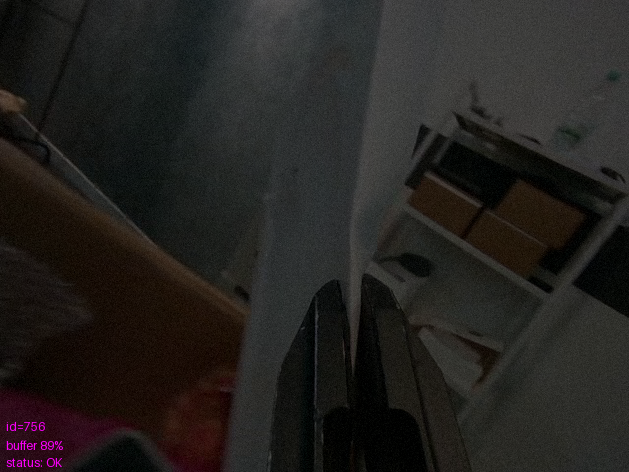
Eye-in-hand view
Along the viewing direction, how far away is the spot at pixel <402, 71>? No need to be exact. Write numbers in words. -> Ten centimetres
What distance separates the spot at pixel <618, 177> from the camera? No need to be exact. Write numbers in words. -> One hundred five centimetres
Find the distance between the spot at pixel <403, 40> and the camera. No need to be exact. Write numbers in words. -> Ten centimetres
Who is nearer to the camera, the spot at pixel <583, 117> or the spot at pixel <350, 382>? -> The spot at pixel <350, 382>
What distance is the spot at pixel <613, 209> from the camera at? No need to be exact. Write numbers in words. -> One hundred two centimetres
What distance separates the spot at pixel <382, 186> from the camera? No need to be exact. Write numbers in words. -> Ten centimetres
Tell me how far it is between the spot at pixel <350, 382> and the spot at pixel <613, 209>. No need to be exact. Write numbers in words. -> One hundred twenty-three centimetres
